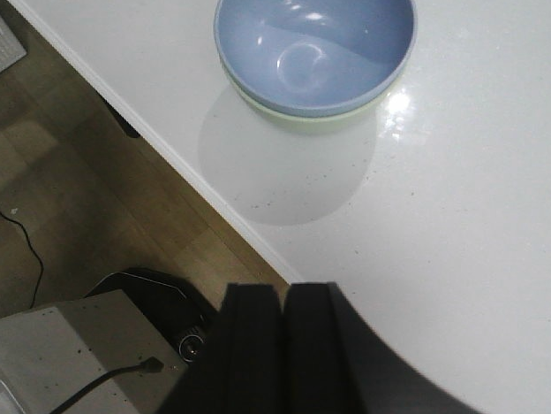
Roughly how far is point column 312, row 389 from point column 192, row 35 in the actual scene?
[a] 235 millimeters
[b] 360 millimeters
b
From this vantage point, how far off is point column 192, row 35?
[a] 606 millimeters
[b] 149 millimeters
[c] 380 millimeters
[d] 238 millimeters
c
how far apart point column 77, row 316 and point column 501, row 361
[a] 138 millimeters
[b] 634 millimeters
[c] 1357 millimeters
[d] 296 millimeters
b
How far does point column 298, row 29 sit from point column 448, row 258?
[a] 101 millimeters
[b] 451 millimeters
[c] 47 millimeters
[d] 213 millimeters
d
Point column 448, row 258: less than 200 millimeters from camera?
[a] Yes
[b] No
b
